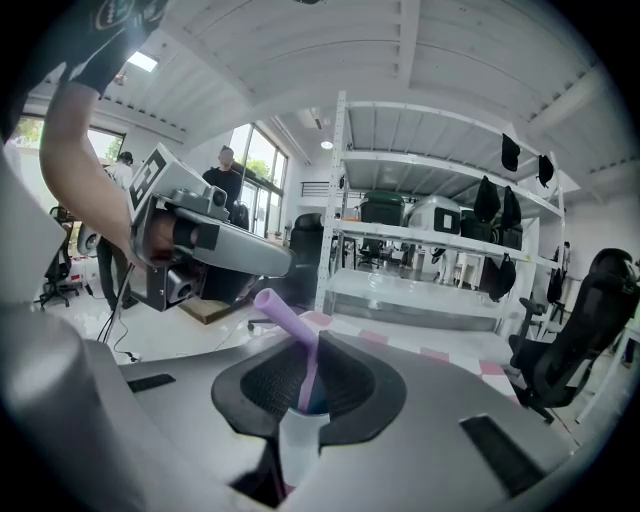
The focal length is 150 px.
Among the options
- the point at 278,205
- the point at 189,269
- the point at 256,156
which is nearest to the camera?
the point at 189,269

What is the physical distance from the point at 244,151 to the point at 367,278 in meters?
4.917

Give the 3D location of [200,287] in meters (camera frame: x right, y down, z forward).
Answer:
(-0.138, 0.036, 0.145)

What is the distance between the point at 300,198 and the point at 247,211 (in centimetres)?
327.8

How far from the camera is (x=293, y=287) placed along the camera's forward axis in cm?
112.0

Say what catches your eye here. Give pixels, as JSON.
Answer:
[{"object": "purple straw", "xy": [284, 318]}]

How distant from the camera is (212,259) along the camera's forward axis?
0.335 feet

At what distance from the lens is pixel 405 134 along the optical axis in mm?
915

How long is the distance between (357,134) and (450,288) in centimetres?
158.2

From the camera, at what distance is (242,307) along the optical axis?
5.703 feet

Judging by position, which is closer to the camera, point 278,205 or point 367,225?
point 367,225

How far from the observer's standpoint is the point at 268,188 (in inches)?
199.90

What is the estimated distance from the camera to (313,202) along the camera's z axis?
6523 millimetres

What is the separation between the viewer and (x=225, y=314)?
1.450 metres

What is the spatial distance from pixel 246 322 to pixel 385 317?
147.5 cm

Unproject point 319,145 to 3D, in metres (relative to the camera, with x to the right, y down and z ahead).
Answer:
(-0.036, -4.384, 5.191)

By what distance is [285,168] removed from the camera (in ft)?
18.541

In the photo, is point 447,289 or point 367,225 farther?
point 447,289
